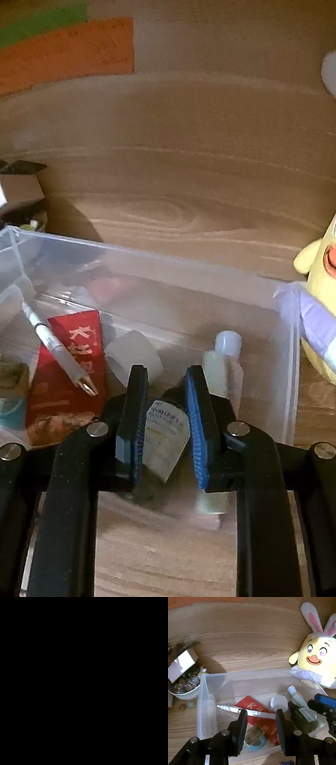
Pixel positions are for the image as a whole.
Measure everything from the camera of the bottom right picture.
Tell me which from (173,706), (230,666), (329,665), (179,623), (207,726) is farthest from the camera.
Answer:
(230,666)

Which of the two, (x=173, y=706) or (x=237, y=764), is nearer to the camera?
(x=237, y=764)

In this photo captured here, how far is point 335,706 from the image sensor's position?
0.138 meters

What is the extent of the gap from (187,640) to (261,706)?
9.61 inches

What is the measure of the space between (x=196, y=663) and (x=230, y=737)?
22.8 cm

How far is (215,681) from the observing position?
215 millimetres

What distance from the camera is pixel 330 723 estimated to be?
0.349ft

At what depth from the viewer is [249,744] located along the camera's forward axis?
15.0 centimetres

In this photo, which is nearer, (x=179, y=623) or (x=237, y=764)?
(x=237, y=764)

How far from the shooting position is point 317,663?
10.00 inches

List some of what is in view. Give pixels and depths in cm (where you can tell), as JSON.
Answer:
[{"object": "yellow bunny-eared plush", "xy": [320, 661], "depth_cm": 24.9}, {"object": "clear plastic bin", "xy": [204, 712]}, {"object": "tape roll", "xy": [255, 740], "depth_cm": 15.7}, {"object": "white cap", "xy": [279, 702], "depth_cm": 21.9}, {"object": "red packet", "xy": [252, 705], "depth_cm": 24.0}, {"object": "small pale bottle", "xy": [297, 698], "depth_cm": 25.1}]

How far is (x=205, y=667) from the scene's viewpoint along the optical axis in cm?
28.6

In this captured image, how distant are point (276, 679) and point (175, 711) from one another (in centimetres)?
26.6

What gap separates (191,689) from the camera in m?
0.200

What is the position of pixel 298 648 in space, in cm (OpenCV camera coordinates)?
(16.8, -12.2, 35.5)

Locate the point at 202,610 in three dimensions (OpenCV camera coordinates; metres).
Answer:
(-0.116, -0.160, 0.188)

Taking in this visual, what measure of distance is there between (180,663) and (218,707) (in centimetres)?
13.0

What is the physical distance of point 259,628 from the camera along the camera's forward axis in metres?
0.268
